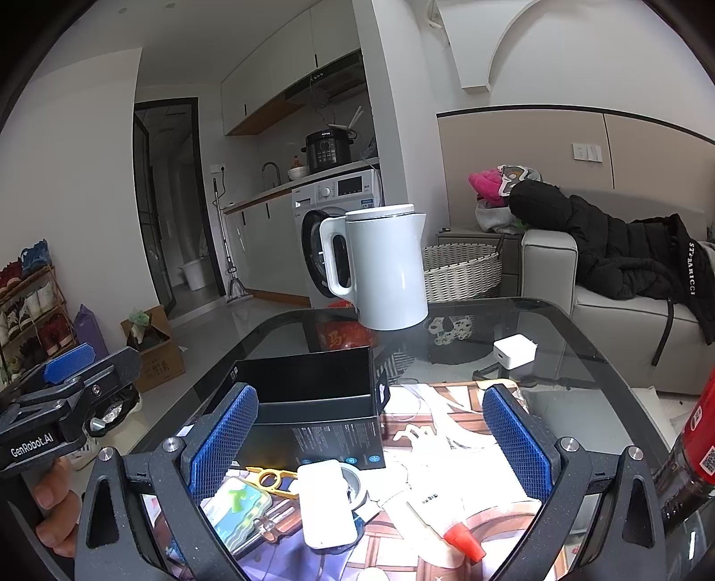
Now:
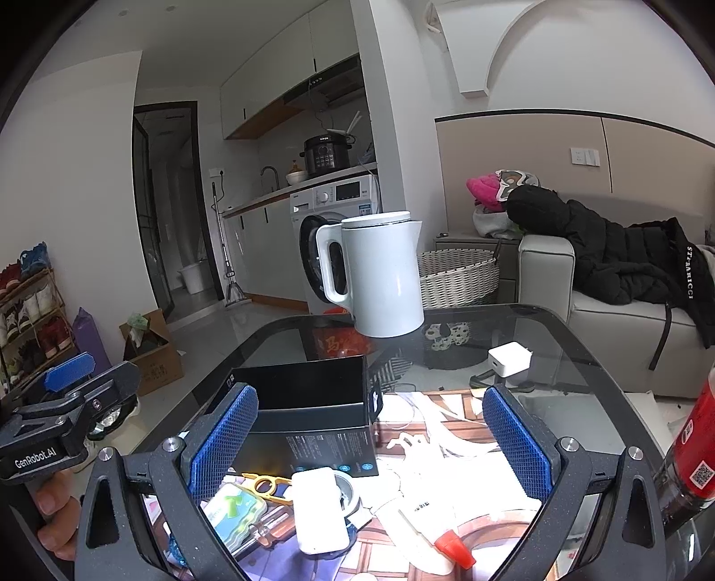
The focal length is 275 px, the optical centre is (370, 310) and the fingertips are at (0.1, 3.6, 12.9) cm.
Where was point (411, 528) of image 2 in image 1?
[420, 521]
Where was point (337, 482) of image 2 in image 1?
[344, 474]
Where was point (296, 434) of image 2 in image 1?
[302, 425]
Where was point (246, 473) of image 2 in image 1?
[250, 467]
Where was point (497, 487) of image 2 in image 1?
[504, 479]
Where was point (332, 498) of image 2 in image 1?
[339, 491]
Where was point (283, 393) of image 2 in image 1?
[288, 385]
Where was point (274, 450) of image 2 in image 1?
[279, 443]
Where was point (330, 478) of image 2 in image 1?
[336, 471]
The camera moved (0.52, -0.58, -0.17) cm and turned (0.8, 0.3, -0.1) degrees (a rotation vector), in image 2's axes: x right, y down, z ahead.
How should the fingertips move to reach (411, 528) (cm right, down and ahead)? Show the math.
In image 1: (420, 521)
Lens distortion: too large to triangulate
Depth by eye ≈ 17.2 cm
Right of the camera ≈ 3.4 cm
Down from the camera ≈ 18.1 cm
Offset = (right, down, depth) - fingertips = (3.4, 18.1, 17.2) - (0.1, 3.6, 12.9) = (3.3, 14.5, 4.3) cm
Would the fingertips close on that exact spot? no
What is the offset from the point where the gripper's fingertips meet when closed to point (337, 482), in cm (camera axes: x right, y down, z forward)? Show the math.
In image 1: (344, 474)
Lens distortion: too large to triangulate
Depth by eye ≈ 21.8 cm
Right of the camera ≈ -3.0 cm
Down from the camera ≈ 16.0 cm
Offset = (right, down, depth) - fingertips = (-3.0, 16.0, 21.8) - (0.1, 3.6, 12.9) = (-3.1, 12.4, 8.9) cm
Would the fingertips close on that exact spot? no
